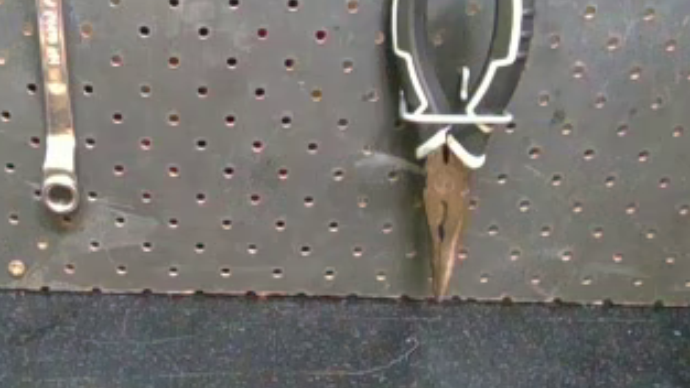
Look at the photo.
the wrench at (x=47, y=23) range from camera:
29.2 centimetres.
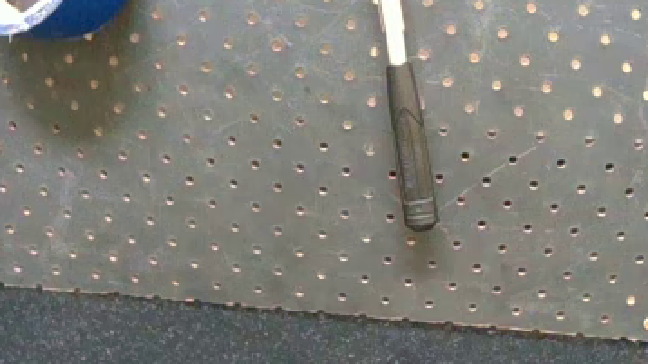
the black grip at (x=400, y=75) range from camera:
30.7 centimetres.
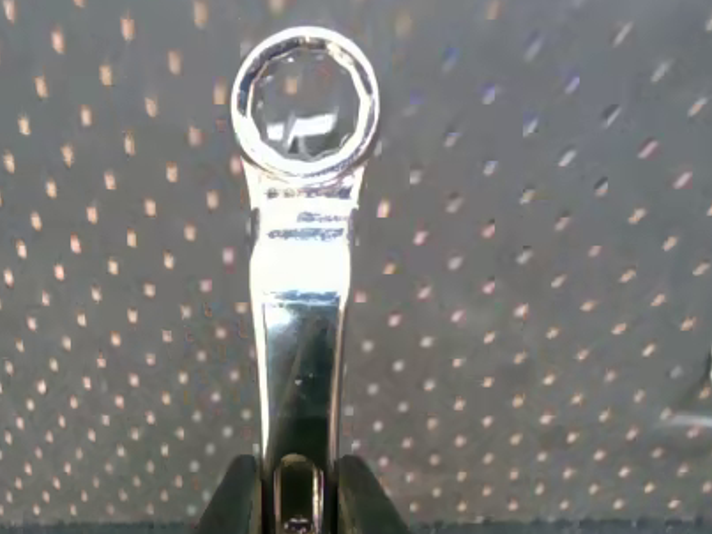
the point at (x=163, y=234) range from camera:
22.7 centimetres.
